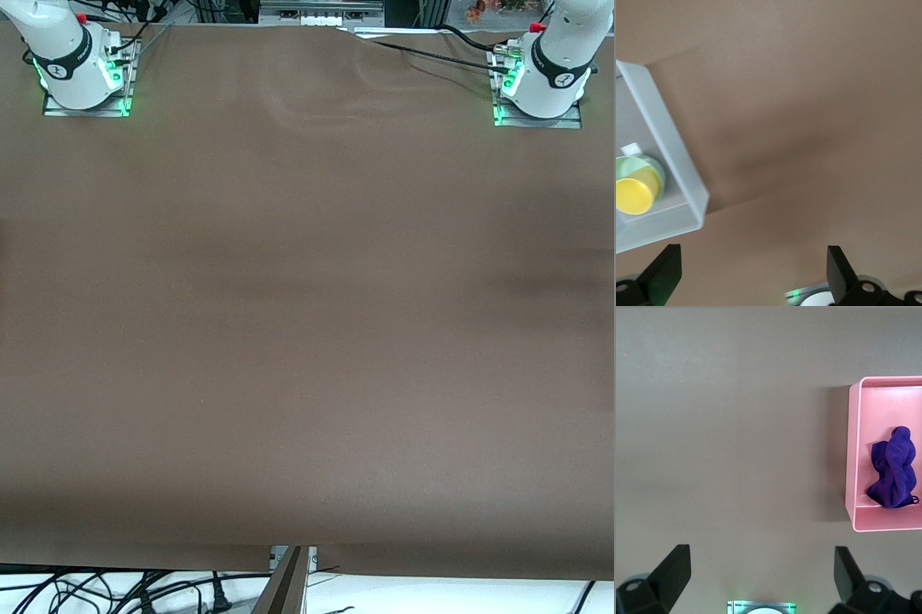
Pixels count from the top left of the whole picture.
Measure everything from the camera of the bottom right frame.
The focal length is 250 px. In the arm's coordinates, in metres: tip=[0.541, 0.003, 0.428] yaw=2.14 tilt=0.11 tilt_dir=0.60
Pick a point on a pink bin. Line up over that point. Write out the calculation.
Pink bin: at (851, 455)
Where the gripper would land: (774, 446)
Error right in the image ≈ 0.170 m
Error up in the image ≈ -0.014 m
Image right, in the arm's axes = (cos(yaw), sin(yaw)) = (cos(2.14), sin(2.14)) = (-0.539, 0.842)
Image up, in the arm's axes = (-sin(yaw), cos(yaw)) = (-0.842, -0.539)
Move = error right * image right + error up * image up = 0.170 * (-0.539, 0.842) + (-0.014) * (-0.842, -0.539) = (-0.080, 0.151) m
New position = tip + move = (0.541, 0.003) + (-0.080, 0.151) = (0.461, 0.154) m
Length of the move = sqrt((-0.080)^2 + 0.151^2) = 0.171 m
Lined up before moving (within 0.02 m)? 0.171 >= 0.02, so no
